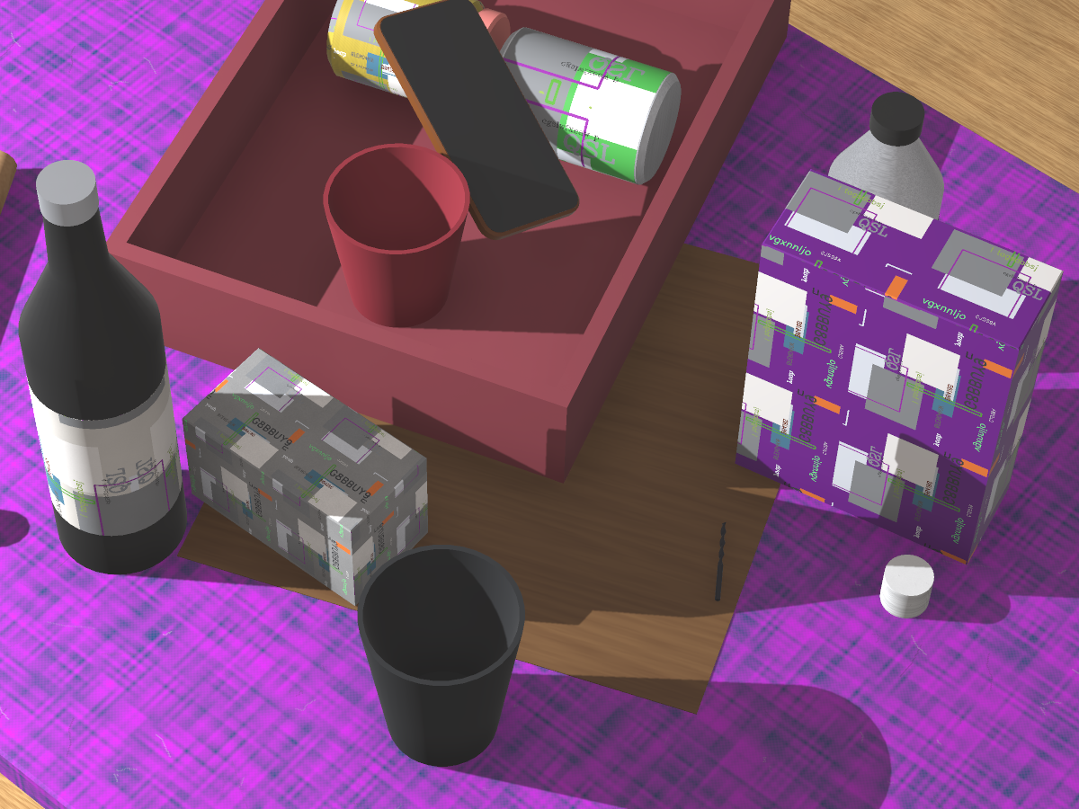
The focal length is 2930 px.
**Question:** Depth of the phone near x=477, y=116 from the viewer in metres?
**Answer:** about 1.81 metres

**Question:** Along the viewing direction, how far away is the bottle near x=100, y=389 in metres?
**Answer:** about 1.56 metres

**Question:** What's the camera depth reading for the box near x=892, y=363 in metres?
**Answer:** about 1.61 metres

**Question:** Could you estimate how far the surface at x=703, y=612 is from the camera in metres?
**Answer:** about 1.69 metres

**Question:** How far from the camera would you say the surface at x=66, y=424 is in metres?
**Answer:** about 1.59 metres

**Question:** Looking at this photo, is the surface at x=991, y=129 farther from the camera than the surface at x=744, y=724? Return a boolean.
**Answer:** true

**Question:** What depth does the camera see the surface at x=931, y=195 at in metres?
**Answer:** about 1.69 metres

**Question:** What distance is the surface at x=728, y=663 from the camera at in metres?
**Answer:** about 1.67 metres

